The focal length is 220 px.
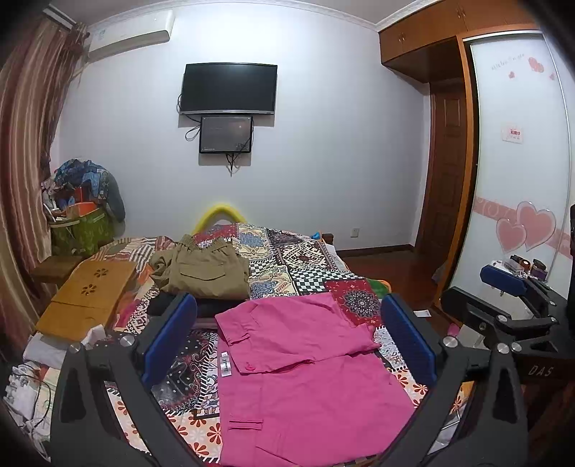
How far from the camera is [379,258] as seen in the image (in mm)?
2206

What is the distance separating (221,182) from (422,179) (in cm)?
212.9

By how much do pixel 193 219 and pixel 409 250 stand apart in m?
2.401

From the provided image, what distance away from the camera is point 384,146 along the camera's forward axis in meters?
1.925

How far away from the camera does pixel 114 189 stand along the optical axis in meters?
1.318

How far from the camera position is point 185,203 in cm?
164.7

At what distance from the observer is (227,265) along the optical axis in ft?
1.851

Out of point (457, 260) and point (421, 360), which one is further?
point (457, 260)

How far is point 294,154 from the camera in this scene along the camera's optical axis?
1.750 m

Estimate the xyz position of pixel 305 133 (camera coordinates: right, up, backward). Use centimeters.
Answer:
(14.2, 81.5, -170.9)

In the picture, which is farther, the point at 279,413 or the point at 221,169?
the point at 221,169

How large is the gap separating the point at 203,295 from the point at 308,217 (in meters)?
1.575

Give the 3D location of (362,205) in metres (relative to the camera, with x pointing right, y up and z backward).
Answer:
(0.730, 0.257, -2.082)

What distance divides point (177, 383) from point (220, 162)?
1.589 meters

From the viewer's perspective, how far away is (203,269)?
0.529 metres

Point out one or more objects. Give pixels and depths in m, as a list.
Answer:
- flap pocket [205,269]: 0.531 m
- dark folded garment [212,305]: 0.486 m
- black flat television [228,88]: 1.368 m

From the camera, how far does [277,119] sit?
1617mm

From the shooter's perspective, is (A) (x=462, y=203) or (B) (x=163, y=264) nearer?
(B) (x=163, y=264)
